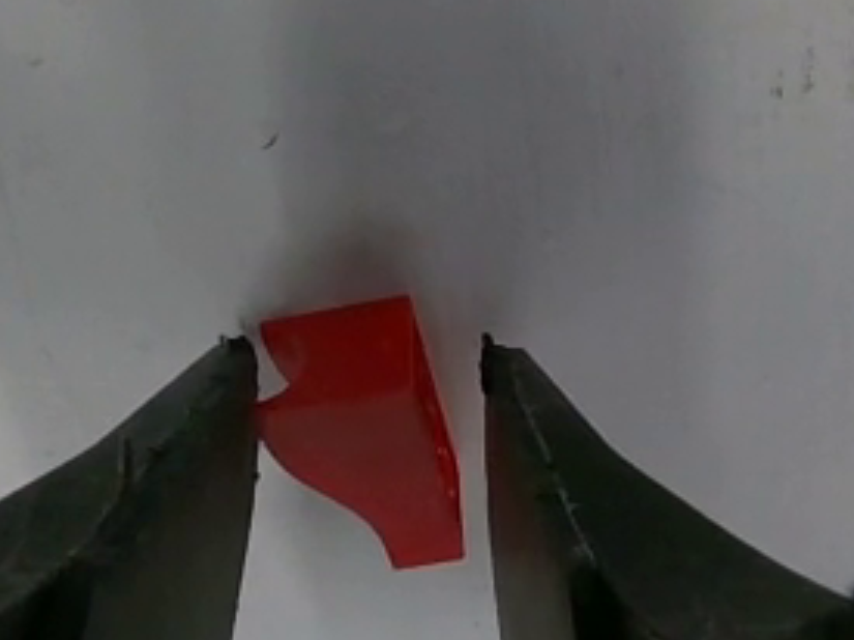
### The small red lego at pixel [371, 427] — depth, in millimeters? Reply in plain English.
Looking through the camera, the small red lego at pixel [371, 427] is about 143 mm away.

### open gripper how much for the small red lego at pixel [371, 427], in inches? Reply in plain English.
The small red lego at pixel [371, 427] is approximately 0.8 in in width.

